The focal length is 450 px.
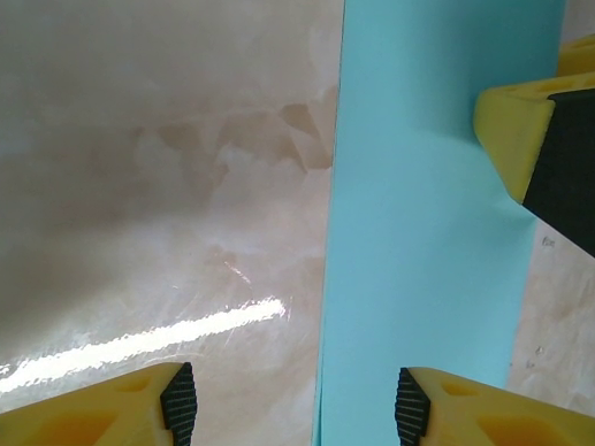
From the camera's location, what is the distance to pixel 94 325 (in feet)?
0.371

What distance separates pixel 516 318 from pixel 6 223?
0.237 m

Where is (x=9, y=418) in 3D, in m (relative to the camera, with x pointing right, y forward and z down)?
(-0.043, 0.067, 0.030)

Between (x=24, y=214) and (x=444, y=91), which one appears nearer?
(x=24, y=214)

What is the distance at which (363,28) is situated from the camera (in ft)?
0.462

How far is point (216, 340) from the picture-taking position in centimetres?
13.5

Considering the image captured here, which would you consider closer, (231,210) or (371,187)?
(231,210)

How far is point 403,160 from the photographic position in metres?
0.164

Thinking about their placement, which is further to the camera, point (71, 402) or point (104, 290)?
point (104, 290)

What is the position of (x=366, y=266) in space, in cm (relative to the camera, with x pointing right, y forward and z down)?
(2.5, 16.6, 1.6)

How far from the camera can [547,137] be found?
0.134m

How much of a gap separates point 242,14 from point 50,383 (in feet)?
0.344

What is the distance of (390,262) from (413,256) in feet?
0.043

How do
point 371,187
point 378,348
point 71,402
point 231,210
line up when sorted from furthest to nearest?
point 378,348 → point 371,187 → point 231,210 → point 71,402

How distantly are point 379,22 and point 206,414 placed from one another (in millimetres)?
135

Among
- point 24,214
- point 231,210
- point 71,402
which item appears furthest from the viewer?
point 231,210

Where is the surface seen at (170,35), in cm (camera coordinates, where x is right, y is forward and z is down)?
(-3.0, 10.8, -4.5)

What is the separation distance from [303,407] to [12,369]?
0.315 ft

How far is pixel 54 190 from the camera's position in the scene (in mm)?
101

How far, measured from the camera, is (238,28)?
0.118 meters

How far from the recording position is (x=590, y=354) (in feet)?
1.052

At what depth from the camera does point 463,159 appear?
18.4 centimetres

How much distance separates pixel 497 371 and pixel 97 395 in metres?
0.227
